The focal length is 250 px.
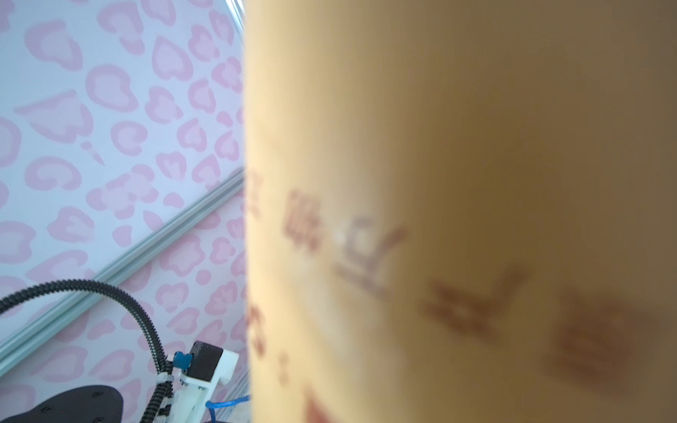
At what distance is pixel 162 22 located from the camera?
489mm

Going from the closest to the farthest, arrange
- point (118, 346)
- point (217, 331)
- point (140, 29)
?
point (140, 29), point (118, 346), point (217, 331)

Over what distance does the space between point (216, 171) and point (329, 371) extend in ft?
2.034

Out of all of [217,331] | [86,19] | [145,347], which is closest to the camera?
[86,19]

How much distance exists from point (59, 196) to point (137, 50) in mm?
269

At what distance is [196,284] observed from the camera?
594mm

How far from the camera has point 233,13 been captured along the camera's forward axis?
567mm

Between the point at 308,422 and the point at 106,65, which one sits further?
the point at 106,65

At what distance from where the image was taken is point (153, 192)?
1.675 ft

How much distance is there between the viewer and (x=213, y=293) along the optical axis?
24.79 inches

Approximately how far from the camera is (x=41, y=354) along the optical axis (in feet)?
1.388

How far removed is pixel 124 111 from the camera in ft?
1.521

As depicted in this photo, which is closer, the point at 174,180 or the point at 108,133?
the point at 108,133

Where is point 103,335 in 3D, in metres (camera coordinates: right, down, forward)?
(-0.437, 0.215, 0.479)

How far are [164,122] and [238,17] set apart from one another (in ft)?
0.901

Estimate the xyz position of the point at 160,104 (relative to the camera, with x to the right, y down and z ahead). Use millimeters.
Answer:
(-346, -196, 501)

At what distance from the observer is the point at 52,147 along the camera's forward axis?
1.329ft

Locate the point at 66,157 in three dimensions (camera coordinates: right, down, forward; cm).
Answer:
(-43.8, -8.2, 41.8)

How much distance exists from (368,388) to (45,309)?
592mm

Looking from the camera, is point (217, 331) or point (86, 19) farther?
point (217, 331)

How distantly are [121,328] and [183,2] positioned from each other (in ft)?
2.002

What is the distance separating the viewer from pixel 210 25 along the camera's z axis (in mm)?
549

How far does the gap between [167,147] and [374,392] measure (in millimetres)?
596
